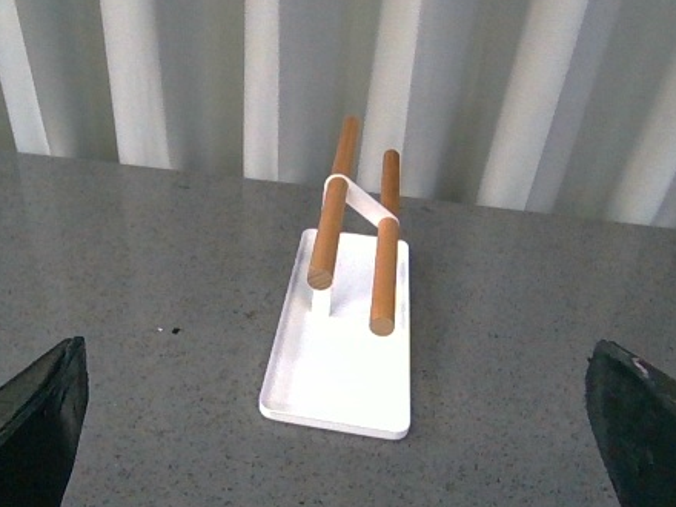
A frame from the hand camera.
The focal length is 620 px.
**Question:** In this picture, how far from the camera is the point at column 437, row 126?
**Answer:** 70.3 centimeters.

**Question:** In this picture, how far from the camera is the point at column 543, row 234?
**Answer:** 69.2 centimeters.

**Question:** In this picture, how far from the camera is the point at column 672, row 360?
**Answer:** 53.3 centimeters.

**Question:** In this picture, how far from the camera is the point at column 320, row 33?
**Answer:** 64.8 centimeters.

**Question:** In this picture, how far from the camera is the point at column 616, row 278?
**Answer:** 63.1 centimeters.

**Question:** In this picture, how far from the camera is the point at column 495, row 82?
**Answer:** 68.6 centimeters.

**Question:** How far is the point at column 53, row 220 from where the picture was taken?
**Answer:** About 62.0 centimeters from the camera.

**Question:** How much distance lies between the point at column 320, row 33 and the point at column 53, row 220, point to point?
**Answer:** The distance is about 34.7 centimeters.

